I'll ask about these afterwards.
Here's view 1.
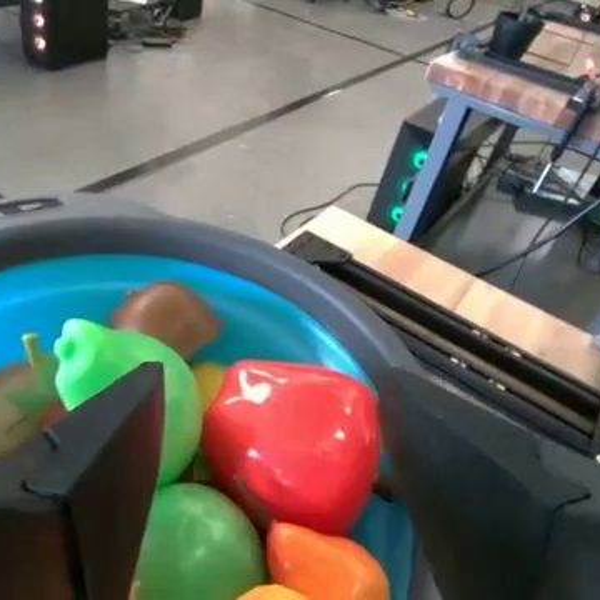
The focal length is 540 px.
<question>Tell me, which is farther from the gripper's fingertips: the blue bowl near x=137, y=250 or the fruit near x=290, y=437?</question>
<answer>blue bowl</answer>
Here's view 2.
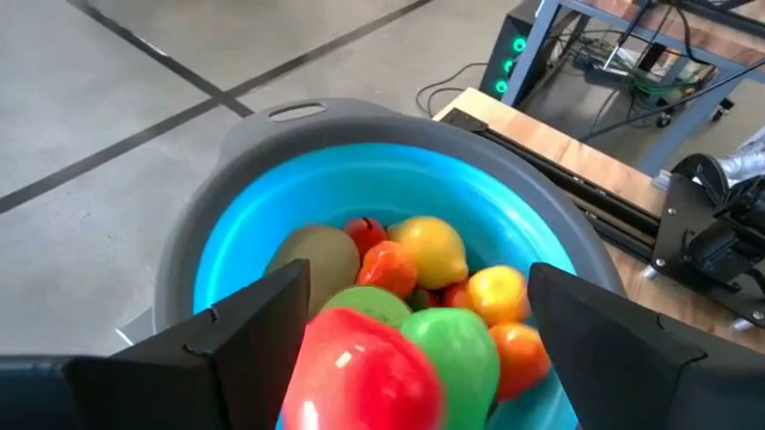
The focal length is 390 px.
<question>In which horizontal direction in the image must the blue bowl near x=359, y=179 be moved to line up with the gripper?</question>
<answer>right</answer>
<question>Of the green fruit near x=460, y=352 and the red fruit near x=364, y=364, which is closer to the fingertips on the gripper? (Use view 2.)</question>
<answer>red fruit</answer>
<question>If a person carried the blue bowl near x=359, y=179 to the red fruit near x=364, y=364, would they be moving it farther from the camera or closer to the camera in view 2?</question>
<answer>closer</answer>
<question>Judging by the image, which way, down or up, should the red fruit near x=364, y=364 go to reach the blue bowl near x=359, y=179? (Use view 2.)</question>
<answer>up</answer>
